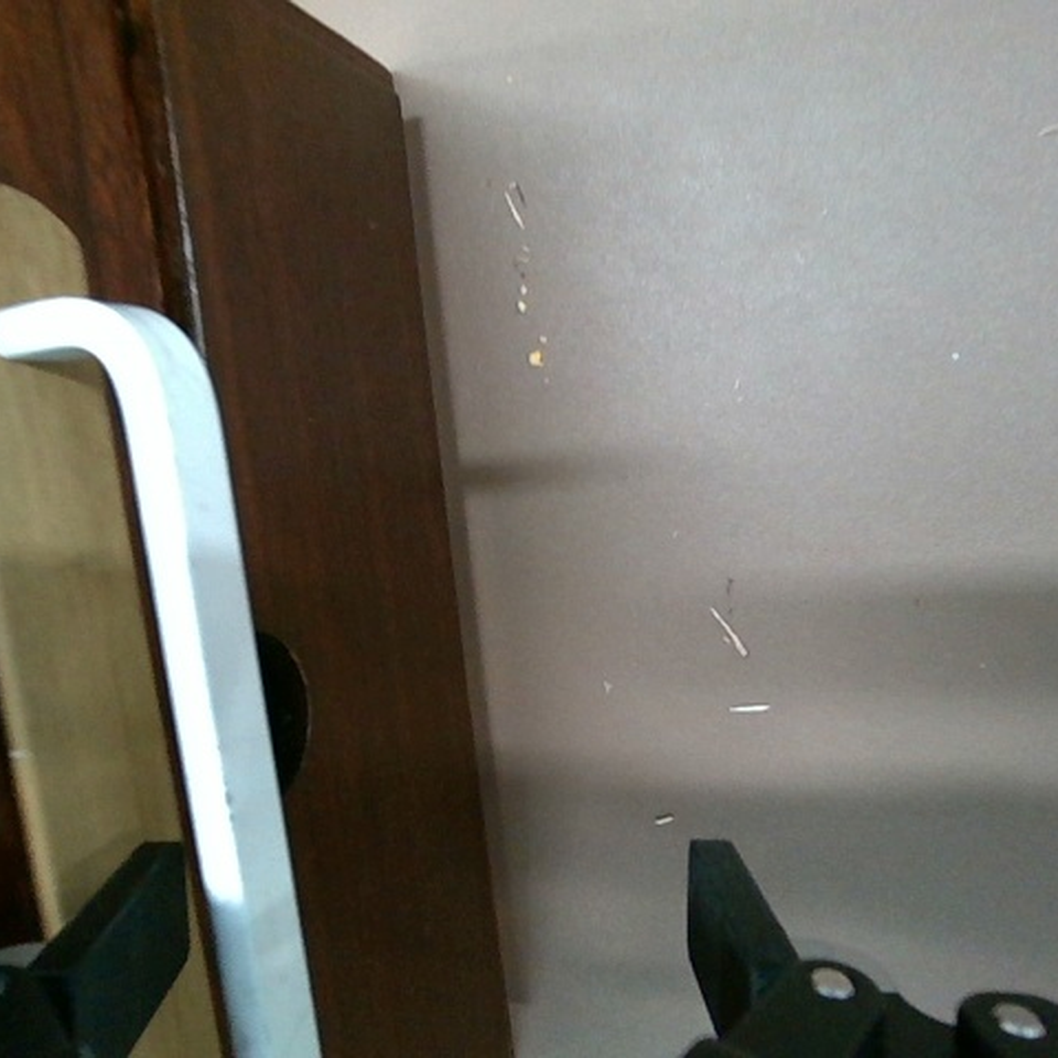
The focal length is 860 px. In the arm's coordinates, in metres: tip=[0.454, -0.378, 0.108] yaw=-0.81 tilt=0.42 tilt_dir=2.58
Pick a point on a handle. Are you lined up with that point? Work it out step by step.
Handle: pixel (155, 364)
Going straight down, the gripper lands at: (604, 673)
Error right in the image ≈ -0.024 m
Error up in the image ≈ 0.095 m
Image right, in the arm's axes = (cos(yaw), sin(yaw)) = (cos(-0.81), sin(-0.81)) = (0.689, -0.724)
Image up, in the arm's axes = (-sin(yaw), cos(yaw)) = (0.724, 0.689)
Move = error right × image right + error up × image up = -0.024 × (0.689, -0.724) + 0.095 × (0.724, 0.689) = (0.052, 0.083) m
Goal = tip + move = (0.454, -0.378) + (0.052, 0.083) = (0.506, -0.295) m
Length of the move = √(0.052² + 0.083²) = 0.098 m
Lined up (within 0.02 m)? 0.098 ≥ 0.02, so no
